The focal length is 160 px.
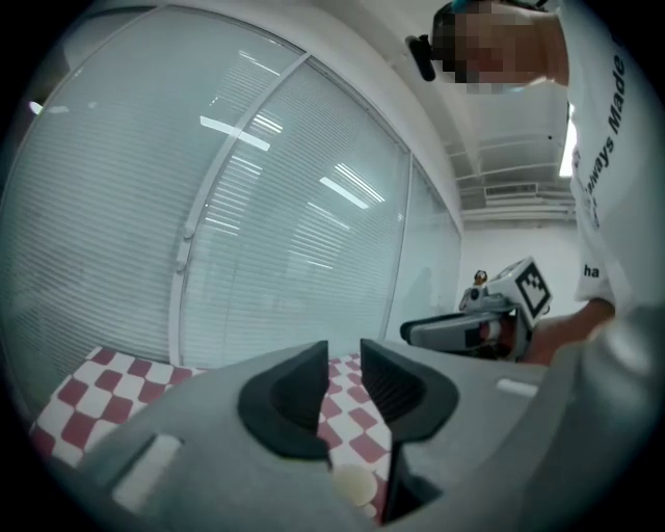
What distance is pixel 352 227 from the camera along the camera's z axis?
2.568 ft

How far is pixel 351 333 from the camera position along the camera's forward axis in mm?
805

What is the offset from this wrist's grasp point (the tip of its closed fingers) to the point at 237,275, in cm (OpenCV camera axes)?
(-34.8, -1.5, 36.3)

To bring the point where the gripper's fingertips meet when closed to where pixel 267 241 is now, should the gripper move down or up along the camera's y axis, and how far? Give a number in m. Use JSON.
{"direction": "up", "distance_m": 0.137}

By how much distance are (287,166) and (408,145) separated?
1.17 metres

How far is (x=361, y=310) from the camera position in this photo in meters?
0.84

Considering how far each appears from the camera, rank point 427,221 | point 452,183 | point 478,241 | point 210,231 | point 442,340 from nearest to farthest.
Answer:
point 442,340 → point 210,231 → point 427,221 → point 452,183 → point 478,241

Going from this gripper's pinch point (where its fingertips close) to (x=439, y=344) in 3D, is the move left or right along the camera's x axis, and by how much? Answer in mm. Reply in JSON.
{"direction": "right", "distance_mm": 94}

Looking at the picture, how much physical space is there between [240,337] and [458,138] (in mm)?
3230

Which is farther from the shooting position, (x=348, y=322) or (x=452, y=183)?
(x=452, y=183)

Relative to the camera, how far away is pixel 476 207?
227.7 centimetres

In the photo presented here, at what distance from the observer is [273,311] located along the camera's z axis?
0.56 metres

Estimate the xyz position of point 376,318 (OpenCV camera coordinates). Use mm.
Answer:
(238, 338, 936)

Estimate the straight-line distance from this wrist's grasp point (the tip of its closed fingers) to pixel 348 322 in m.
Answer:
0.73

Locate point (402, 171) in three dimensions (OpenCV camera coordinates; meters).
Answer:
(0.503, -0.730, 1.077)

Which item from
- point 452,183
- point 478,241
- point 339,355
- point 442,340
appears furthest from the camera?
point 478,241

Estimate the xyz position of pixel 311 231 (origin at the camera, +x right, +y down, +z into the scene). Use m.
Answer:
(-0.115, -0.141, 0.644)

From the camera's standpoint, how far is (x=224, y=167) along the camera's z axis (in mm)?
408

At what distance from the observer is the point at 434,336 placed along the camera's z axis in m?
0.14

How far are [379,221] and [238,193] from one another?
0.75 metres

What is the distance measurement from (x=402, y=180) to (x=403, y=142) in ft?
1.23

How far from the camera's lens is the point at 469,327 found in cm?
12.3

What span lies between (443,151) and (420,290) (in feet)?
7.04

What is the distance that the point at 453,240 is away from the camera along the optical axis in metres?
2.05

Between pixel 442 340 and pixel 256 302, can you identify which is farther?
pixel 256 302

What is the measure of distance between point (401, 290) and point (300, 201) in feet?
3.01

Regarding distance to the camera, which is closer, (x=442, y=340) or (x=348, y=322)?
(x=442, y=340)
